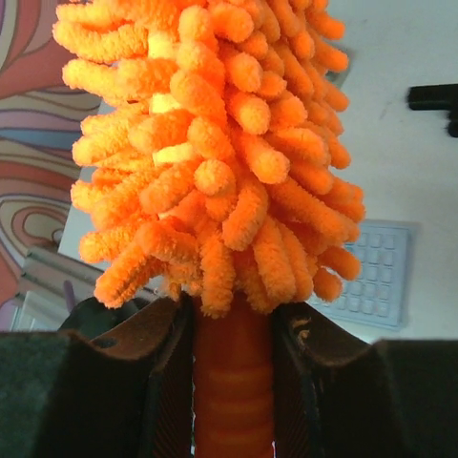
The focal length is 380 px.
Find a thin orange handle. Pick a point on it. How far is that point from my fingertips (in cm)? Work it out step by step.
Where the fingertips would meet: at (235, 277), depth ~ 14.9 cm
Thin orange handle: at (233, 345), depth ~ 9.1 cm
Ahead = object depth - fingertip depth = 9.1 - 14.9 = -5.8 cm
Right of the fingertips ~ 0.0 cm
Down from the fingertips ~ 1.0 cm
Distance = sqrt(ahead**2 + right**2 + down**2) = sqrt((-5.8)**2 + 0.0**2 + 1.0**2) = 5.9 cm
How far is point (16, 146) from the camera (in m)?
0.499
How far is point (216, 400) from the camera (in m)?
0.090
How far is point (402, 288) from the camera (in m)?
0.283
